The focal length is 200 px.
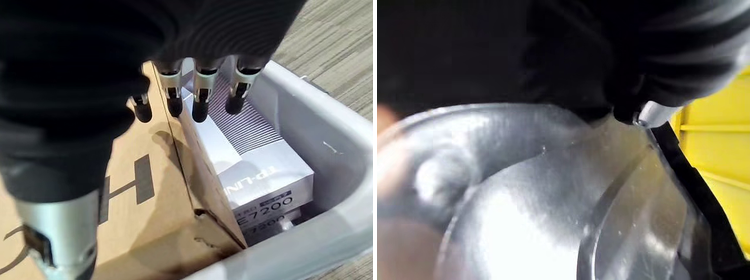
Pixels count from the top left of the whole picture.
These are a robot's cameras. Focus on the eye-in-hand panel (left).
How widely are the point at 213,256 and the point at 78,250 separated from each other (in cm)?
8.8

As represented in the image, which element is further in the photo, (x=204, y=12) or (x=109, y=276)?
(x=109, y=276)

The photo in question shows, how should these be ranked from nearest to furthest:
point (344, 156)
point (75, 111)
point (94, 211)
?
1. point (75, 111)
2. point (94, 211)
3. point (344, 156)

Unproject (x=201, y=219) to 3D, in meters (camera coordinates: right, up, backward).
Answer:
(0.009, -0.045, -0.114)

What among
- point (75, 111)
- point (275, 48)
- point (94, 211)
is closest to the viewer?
point (75, 111)

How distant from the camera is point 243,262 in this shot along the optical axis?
112 millimetres

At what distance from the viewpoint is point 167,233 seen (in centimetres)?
11.2

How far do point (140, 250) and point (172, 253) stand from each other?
0.02 meters

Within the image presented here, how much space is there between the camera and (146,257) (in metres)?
0.12

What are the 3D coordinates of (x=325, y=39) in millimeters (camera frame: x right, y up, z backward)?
(524, 379, -838)

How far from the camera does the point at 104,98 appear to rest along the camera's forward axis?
5.3 centimetres

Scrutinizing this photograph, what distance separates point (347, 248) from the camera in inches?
4.14

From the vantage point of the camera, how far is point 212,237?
0.12m

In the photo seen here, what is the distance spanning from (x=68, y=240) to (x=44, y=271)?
21mm

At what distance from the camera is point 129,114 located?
62 millimetres

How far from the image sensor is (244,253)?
0.12 metres

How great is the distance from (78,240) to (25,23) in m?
0.07

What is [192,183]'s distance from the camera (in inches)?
5.01

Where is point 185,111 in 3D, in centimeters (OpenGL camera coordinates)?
(-0.1, 2.7, -19.2)

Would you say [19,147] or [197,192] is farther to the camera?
[197,192]

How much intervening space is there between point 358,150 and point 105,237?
0.20 m

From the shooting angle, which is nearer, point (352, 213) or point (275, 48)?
point (275, 48)

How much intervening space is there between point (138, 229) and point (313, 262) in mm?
96
